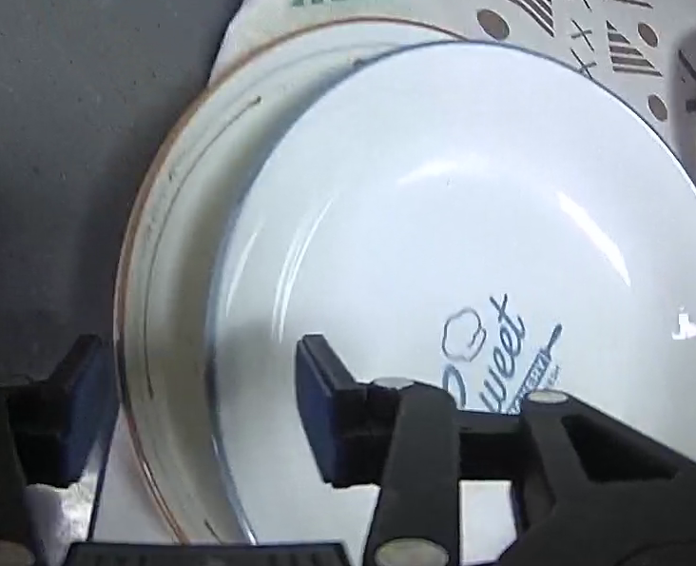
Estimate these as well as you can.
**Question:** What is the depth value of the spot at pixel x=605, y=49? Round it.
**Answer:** About 0.33 m.

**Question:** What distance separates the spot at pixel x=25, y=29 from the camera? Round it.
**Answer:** Somewhere near 0.19 m.

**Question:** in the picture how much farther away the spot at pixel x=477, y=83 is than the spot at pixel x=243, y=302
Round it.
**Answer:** About 0.04 m further away.

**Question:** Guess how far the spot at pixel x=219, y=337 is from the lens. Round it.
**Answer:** Depth: 0.17 m.

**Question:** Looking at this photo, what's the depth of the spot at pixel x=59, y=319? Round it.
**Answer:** Its depth is about 0.19 m.

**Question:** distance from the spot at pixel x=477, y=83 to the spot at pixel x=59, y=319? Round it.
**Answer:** They're about 0.15 m apart.

